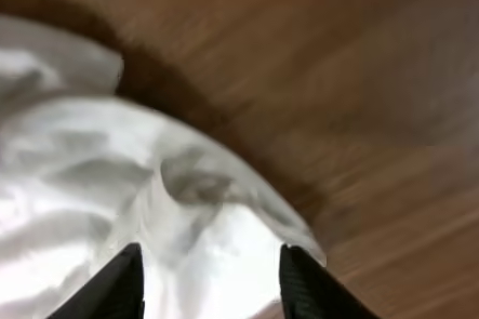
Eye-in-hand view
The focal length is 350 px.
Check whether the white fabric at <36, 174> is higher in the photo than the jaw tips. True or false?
True.
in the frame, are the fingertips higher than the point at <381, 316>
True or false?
True.
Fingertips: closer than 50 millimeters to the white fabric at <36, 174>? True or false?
False.
